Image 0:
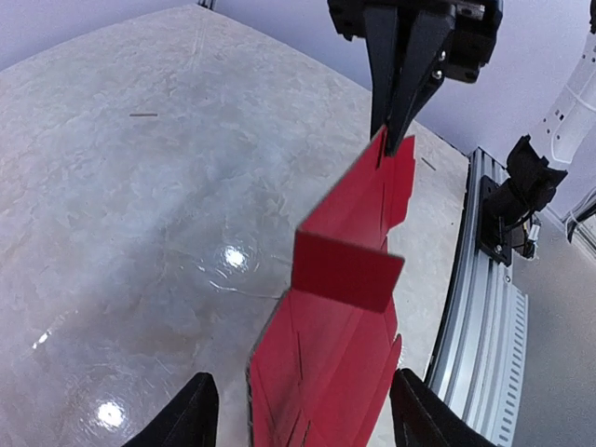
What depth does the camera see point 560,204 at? around 583 millimeters
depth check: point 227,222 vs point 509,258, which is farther point 509,258
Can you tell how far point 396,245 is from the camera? around 372 millimeters
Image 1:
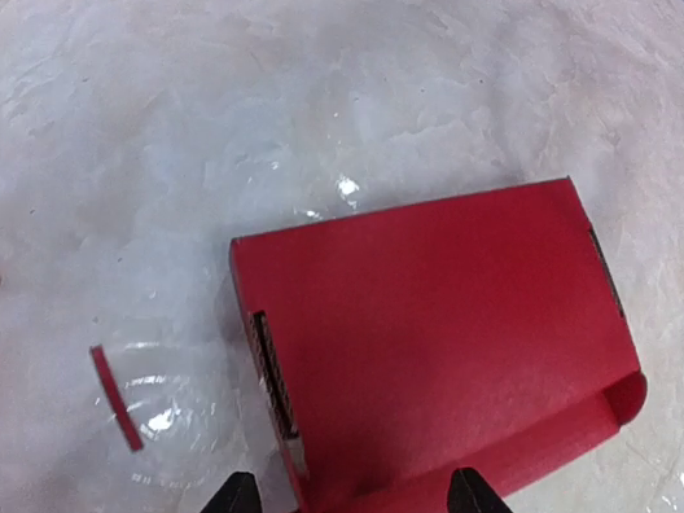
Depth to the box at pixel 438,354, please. around 130 millimeters
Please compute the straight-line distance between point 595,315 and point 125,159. around 179 millimeters
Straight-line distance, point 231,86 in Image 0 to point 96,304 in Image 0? around 359 millimeters
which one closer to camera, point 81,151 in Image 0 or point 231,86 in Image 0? point 81,151 in Image 0
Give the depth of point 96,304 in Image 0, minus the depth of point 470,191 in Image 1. 45 millimeters
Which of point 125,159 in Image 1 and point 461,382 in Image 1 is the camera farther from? point 125,159 in Image 1
